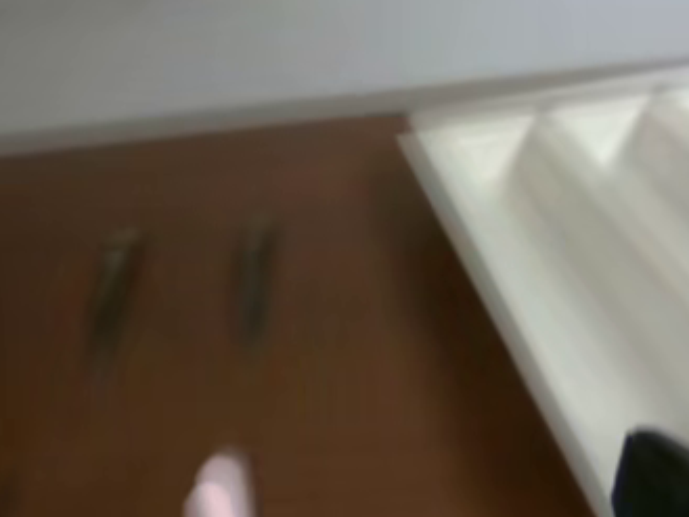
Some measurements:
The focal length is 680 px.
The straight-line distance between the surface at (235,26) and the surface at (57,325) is 0.317 meters.
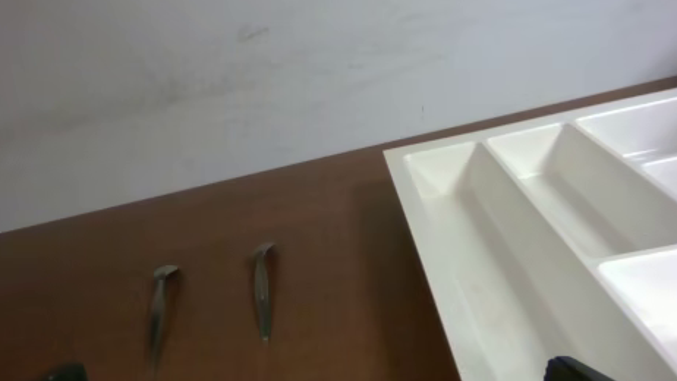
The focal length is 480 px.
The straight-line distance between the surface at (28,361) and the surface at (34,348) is 0.016 meters.
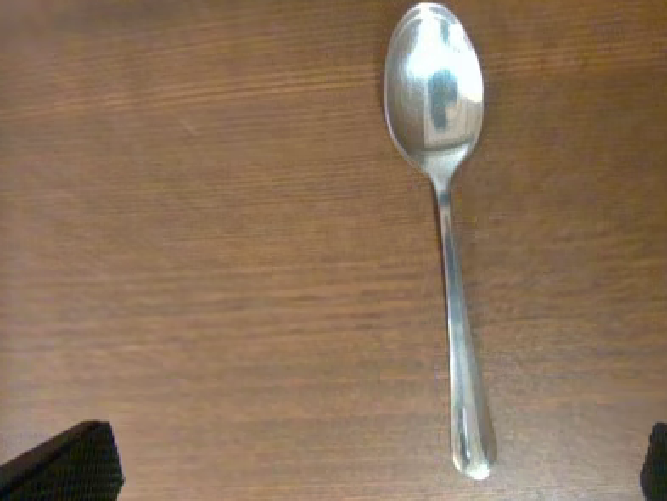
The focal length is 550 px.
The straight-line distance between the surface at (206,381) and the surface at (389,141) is 0.132 meters.
